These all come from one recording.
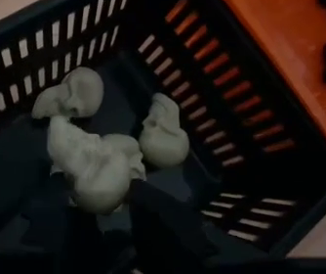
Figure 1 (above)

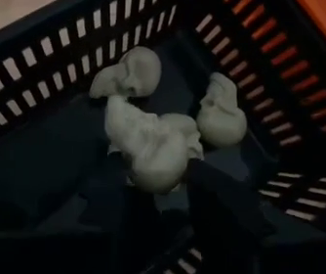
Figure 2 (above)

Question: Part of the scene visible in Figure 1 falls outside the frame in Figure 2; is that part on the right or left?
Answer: right

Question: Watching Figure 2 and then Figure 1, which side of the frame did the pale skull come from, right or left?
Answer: right

